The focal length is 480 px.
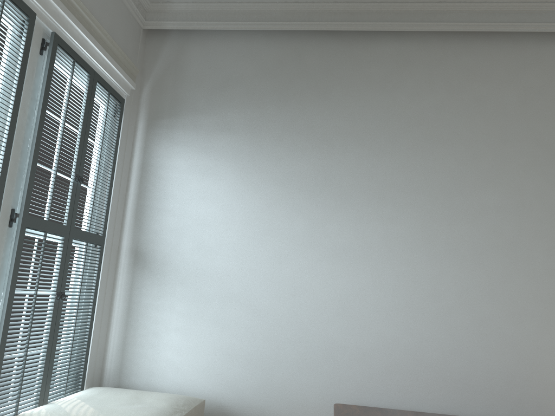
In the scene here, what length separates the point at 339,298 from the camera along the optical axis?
3.15 m

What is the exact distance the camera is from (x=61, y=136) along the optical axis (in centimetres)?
261

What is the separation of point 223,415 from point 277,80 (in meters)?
2.32

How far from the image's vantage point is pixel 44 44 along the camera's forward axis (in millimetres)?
2504

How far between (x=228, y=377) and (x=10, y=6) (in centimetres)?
241

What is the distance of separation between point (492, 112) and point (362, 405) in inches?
83.2

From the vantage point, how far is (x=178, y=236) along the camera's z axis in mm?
3355

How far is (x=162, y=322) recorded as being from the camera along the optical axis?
325 cm

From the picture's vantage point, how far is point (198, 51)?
11.9 ft

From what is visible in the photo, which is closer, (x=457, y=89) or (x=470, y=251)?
(x=470, y=251)

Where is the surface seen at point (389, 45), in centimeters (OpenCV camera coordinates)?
(80, -116, 345)

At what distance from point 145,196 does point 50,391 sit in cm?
139

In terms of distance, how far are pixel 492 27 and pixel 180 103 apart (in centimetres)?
225

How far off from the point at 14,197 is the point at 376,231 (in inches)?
84.1

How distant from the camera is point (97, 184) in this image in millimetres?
3046

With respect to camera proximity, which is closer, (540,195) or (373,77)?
(540,195)

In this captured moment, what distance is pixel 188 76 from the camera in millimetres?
3580

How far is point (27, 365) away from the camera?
7.98 feet

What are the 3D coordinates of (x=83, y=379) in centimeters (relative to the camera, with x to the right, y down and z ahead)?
(-120, 107, 298)

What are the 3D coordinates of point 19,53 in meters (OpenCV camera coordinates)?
(-1.21, -0.73, 2.26)

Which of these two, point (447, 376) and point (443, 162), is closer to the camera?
point (447, 376)
